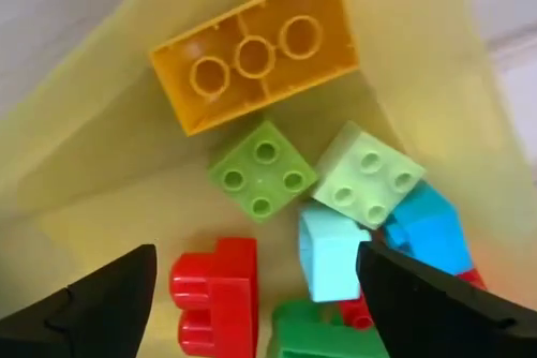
> If the picture were mirrored horizontally, on which side of the red block at (214, 287) would the small green block at (324, 354) show up, right or left?
Left
> The arm sets a ruler down so it separates the small green block at (324, 354) from the red block at (214, 287). Which side of the ruler is the red block at (214, 287) on in the image, right or left?
Left
> If detections are sorted by top-left-origin y in descending order, which comes first, the orange-yellow block at (255, 63) or the red block at (214, 287)?
The red block
